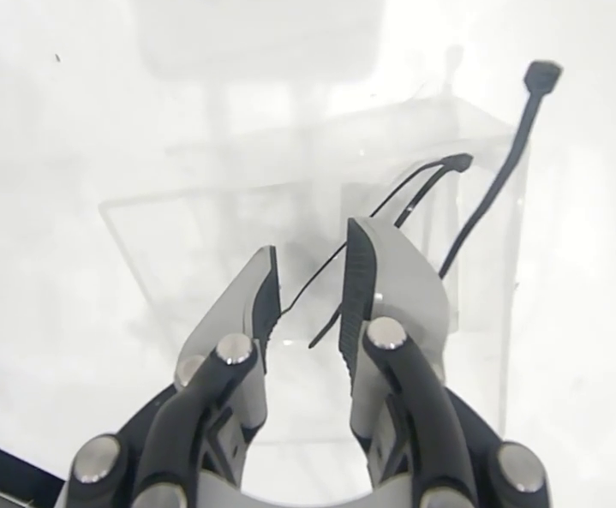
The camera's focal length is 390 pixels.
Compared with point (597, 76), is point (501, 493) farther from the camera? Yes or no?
no
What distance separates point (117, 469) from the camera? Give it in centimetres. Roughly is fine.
7 cm.
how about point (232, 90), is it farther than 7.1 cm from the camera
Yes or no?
yes
